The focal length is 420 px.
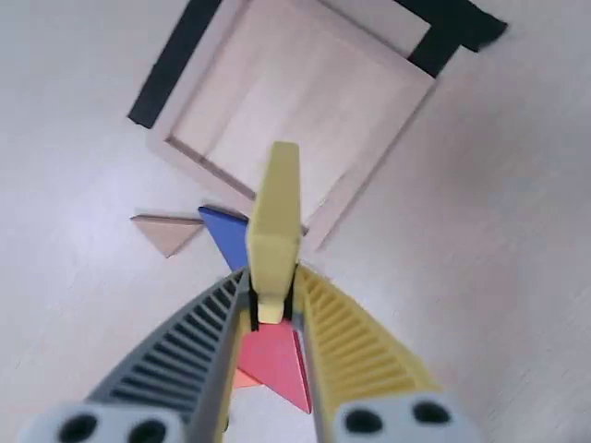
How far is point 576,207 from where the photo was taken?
0.238m

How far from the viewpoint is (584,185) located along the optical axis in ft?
0.771

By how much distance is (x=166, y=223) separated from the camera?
0.267 m

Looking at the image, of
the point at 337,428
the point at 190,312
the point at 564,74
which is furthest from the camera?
the point at 564,74

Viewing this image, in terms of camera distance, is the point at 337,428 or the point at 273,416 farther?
the point at 273,416

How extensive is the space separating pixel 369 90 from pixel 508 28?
7.7 centimetres

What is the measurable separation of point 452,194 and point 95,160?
0.725 feet

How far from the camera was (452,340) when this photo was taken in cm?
26.6

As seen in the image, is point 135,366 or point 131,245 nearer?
point 135,366

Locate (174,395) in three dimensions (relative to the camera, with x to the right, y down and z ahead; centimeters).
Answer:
(-2.1, 3.4, 7.9)

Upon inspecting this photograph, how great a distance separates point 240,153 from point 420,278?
0.134 metres

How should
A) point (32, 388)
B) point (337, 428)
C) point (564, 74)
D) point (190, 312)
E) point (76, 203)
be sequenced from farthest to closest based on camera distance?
point (32, 388), point (76, 203), point (564, 74), point (190, 312), point (337, 428)

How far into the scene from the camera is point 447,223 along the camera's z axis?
0.819 feet

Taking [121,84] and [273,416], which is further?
[273,416]

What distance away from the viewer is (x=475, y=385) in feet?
0.889

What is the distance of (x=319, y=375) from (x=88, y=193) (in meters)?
0.235

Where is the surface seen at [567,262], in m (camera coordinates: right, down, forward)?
(0.164, 0.027, 0.246)

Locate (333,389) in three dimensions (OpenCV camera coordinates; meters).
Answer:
(0.010, 0.035, 0.084)

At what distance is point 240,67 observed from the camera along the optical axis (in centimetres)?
24.3

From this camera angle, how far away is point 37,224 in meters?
0.286

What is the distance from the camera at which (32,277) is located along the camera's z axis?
29.7 centimetres

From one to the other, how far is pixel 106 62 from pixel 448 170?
0.696 feet
